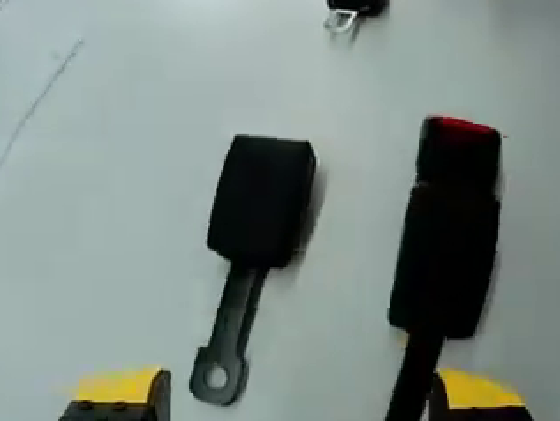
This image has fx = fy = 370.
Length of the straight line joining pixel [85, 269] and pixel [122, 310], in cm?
approx. 4.6 cm
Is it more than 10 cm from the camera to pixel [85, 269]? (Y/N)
Y
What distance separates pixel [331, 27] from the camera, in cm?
approx. 29.0 cm
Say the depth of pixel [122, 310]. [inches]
approx. 8.7 in
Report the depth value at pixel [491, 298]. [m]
approx. 0.179 m
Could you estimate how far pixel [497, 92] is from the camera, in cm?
approx. 23.1 cm
